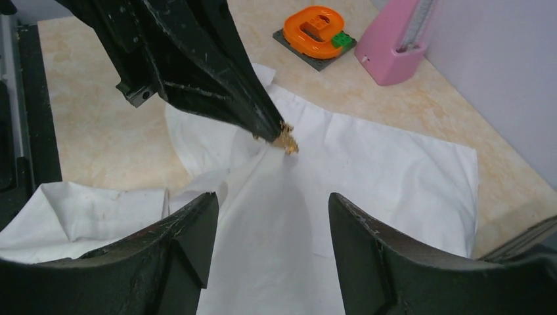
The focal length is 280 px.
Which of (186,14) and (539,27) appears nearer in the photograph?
(186,14)

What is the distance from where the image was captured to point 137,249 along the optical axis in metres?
0.076

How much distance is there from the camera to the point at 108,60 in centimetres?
49.9

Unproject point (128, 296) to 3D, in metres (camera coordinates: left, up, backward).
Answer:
(0.032, -0.030, -0.060)

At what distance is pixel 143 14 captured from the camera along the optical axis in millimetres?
143

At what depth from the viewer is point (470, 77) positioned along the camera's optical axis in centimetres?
54.7

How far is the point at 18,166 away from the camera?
38.2cm

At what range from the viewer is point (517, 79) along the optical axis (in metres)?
0.479

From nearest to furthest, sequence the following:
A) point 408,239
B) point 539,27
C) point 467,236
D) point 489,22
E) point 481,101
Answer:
point 408,239 < point 467,236 < point 539,27 < point 489,22 < point 481,101

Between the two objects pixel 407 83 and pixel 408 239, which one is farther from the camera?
pixel 407 83

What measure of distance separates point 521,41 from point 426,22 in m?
0.150

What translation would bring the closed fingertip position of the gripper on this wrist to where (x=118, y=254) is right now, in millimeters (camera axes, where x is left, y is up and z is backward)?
(36, -4, 78)

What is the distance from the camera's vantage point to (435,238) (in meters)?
0.358

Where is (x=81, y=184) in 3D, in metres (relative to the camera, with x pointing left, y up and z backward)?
(0.270, -0.034, -0.384)

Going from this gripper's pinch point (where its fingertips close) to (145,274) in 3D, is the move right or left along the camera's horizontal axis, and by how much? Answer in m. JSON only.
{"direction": "left", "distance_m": 0.028}

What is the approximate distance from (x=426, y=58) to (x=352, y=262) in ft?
2.113

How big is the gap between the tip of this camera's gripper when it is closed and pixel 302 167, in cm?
28.4

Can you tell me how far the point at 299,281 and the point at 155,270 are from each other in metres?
0.306

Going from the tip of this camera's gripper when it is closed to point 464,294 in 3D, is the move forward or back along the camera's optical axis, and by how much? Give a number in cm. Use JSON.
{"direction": "back", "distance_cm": 10.2}

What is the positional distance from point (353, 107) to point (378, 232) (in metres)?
0.453

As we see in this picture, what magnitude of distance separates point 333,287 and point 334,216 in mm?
265

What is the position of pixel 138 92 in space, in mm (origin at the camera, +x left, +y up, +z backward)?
(93, 45, -187)

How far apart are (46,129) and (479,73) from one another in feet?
2.445

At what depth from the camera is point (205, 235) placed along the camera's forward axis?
12.2 centimetres

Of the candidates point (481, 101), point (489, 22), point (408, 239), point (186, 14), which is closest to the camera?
point (408, 239)

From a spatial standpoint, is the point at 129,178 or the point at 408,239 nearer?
the point at 408,239

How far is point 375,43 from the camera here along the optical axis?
0.532 meters
